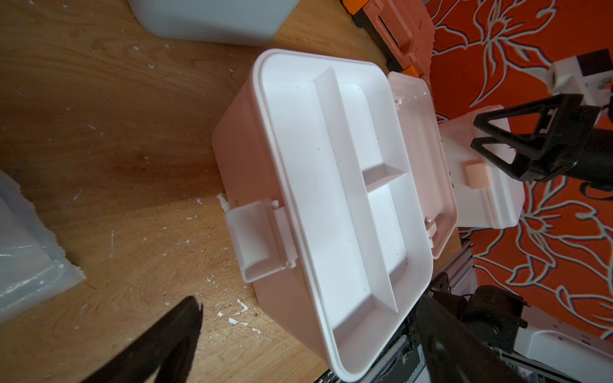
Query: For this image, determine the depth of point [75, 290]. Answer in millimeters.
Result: 159 millimeters
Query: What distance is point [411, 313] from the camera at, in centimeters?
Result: 41.6 centimeters
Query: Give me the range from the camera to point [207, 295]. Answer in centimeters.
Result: 21.1 centimeters
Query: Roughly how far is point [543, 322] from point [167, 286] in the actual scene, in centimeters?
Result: 53.2 centimeters
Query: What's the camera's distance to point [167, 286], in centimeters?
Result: 19.3 centimeters
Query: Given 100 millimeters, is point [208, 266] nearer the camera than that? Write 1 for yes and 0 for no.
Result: 0
